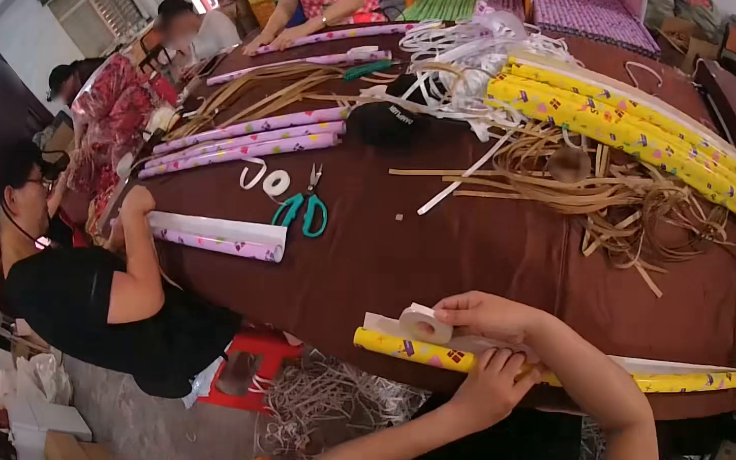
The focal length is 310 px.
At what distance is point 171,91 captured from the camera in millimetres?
963

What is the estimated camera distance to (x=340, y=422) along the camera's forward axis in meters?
1.05

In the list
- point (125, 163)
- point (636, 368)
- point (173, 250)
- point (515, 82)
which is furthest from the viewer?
point (125, 163)

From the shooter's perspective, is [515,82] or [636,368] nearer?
[636,368]

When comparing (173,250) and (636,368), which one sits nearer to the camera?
(636,368)

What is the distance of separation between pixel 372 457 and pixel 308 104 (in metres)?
0.72

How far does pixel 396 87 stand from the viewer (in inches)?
23.62

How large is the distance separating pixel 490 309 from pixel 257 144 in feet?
1.94

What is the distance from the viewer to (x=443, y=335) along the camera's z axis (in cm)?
38.1

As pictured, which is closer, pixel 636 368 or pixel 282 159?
pixel 636 368

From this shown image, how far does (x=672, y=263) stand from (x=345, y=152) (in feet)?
2.16

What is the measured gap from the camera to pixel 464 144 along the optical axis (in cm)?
54.9

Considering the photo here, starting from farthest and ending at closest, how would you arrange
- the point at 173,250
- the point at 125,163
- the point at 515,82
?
the point at 125,163 → the point at 173,250 → the point at 515,82

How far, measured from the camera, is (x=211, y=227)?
587 millimetres

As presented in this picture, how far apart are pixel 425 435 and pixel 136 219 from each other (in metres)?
0.70

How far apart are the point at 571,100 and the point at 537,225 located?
0.28 metres

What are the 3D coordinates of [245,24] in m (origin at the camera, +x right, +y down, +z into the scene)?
(-1.626, -2.721, 3.231)

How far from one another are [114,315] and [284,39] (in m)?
0.97

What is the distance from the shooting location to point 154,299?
20.14 inches

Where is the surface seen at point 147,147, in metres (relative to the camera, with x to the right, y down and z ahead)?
(-0.766, -0.290, 0.855)

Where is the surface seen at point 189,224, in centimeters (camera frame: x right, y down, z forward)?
(-39.4, -1.4, 60.9)

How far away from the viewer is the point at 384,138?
592 millimetres

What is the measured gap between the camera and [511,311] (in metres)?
0.33
